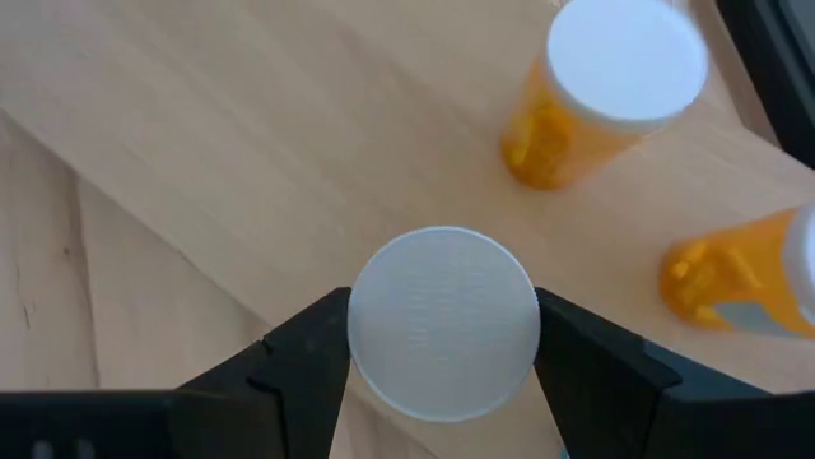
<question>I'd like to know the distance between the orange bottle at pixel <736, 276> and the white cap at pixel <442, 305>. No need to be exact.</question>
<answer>11 cm.</answer>
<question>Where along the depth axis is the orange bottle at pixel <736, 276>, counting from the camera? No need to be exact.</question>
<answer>13 cm.</answer>
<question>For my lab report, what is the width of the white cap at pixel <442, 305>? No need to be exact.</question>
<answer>4 cm.</answer>
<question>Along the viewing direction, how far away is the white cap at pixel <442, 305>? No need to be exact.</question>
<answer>9 cm.</answer>
